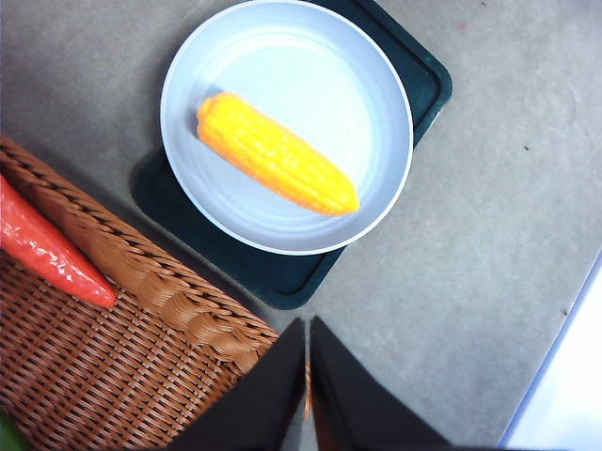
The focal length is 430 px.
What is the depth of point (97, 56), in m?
0.33
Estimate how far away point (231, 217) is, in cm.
33.3
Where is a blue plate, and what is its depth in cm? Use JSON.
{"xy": [374, 89], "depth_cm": 37.0}
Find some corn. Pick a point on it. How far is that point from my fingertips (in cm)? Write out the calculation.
Where the fingertips would meet: at (311, 328), depth ≈ 12.3 cm
Corn: at (276, 153), depth ≈ 31.9 cm
Ahead = object depth - fingertip depth = 31.9 - 12.3 = 19.6 cm
Right of the fingertips ≈ -2.5 cm
Down from the fingertips ≈ -8.4 cm
Straight-line distance = √(ahead² + right² + down²) = √(19.6² + (-2.5)² + (-8.4)²) = 21.5 cm
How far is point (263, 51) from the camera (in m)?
0.36
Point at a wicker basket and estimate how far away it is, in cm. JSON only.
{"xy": [142, 366], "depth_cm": 30.5}
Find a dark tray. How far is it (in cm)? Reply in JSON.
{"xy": [283, 279], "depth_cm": 34.7}
